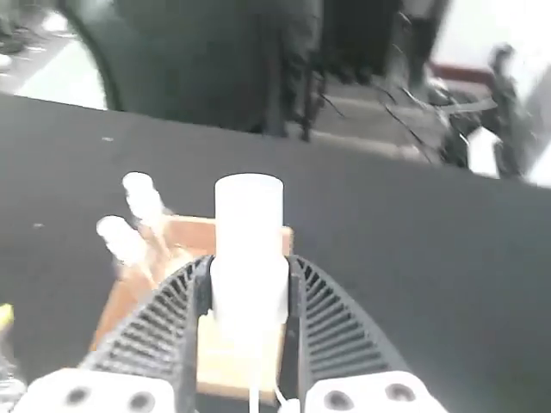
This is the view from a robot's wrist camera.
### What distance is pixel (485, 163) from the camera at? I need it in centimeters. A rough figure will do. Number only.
103

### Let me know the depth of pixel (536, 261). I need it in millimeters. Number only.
394

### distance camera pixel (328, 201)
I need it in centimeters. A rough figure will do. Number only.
45

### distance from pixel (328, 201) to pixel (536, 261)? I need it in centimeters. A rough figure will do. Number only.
22

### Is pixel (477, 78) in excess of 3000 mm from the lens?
no

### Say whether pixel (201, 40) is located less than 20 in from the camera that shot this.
no

